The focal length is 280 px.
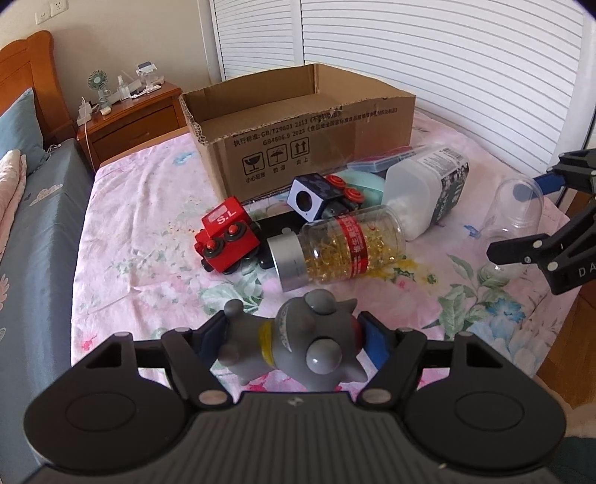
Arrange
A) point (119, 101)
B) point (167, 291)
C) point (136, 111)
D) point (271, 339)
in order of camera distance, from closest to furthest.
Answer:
point (271, 339)
point (167, 291)
point (136, 111)
point (119, 101)

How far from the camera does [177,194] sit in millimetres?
300

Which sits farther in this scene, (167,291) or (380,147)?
(380,147)

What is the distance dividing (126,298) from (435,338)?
247mm

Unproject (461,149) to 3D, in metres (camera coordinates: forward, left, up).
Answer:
(0.320, -0.233, 0.141)

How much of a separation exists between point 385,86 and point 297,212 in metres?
0.225

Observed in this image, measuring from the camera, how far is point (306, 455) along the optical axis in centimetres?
4.2

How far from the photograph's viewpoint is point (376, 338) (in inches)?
4.46

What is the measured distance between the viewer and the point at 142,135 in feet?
3.135

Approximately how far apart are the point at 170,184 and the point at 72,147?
0.880 meters

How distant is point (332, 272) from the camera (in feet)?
0.591

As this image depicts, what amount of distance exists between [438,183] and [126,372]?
0.713 feet

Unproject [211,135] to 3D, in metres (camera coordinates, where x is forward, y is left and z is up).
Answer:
(0.368, 0.121, 0.166)

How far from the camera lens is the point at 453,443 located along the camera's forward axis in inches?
1.53

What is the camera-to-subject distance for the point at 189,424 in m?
0.049

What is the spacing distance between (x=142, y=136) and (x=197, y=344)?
1.156 metres

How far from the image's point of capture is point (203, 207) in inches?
10.99

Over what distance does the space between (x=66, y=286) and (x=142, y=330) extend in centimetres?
36.2

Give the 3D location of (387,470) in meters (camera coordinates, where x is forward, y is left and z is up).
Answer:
(0.036, -0.017, -0.040)

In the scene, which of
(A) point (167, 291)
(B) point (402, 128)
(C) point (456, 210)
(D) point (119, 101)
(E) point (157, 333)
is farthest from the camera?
(D) point (119, 101)

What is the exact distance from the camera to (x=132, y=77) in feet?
3.385

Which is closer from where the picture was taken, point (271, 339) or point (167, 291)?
point (271, 339)
